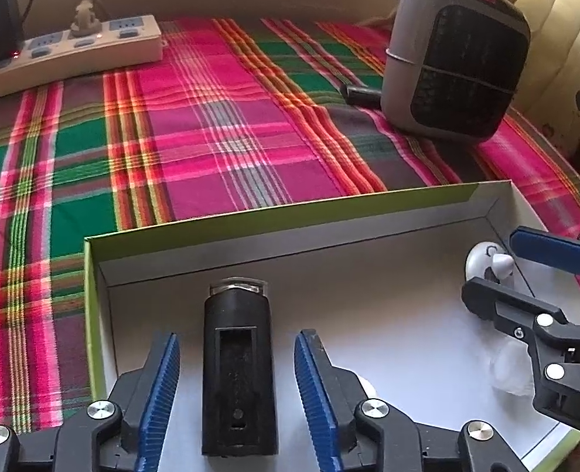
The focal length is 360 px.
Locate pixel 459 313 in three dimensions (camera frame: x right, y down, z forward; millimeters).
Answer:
(90, 39, 173)

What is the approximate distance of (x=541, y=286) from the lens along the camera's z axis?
187 millimetres

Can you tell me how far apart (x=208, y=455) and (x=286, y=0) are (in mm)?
513

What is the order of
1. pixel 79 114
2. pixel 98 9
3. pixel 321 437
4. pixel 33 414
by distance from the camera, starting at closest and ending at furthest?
pixel 321 437 < pixel 33 414 < pixel 79 114 < pixel 98 9

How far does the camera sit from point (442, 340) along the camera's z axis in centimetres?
16.1

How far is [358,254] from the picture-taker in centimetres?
18.2

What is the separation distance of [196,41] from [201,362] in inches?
12.56

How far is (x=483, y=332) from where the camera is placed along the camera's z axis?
0.554ft

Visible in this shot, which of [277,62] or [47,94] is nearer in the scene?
[47,94]

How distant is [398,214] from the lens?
18.0cm

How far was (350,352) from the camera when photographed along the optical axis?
14.9 centimetres

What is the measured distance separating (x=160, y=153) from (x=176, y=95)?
72 millimetres

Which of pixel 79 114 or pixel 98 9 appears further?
pixel 98 9

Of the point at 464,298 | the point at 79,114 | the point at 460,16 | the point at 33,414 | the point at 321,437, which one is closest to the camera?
the point at 321,437

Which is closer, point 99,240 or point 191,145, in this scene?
point 99,240

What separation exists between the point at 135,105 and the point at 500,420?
30.0cm

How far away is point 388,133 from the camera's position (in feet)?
0.870

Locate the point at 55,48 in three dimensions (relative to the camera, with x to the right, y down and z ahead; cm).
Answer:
(-20.0, -17.1, 24.0)

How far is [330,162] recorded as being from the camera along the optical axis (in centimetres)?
22.9

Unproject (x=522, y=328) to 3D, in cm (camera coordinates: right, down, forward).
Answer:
(10.2, 3.8, 12.9)

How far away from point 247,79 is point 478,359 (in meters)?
0.263

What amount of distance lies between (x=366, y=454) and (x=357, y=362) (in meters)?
0.079

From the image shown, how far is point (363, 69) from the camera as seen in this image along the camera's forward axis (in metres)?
0.344
